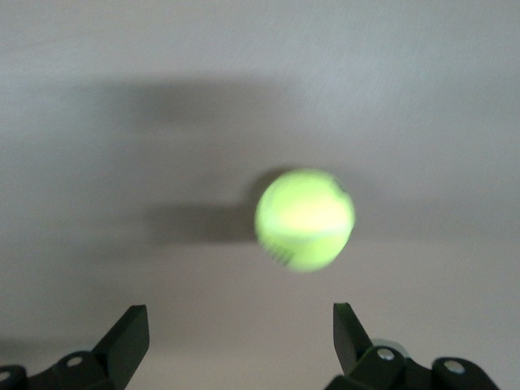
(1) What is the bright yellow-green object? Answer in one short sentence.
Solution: It is a tennis ball.
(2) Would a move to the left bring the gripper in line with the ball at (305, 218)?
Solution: No
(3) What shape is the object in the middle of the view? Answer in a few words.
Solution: Round, like a sphere
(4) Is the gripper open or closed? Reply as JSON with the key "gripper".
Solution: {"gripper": "open"}
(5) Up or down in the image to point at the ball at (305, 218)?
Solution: Up
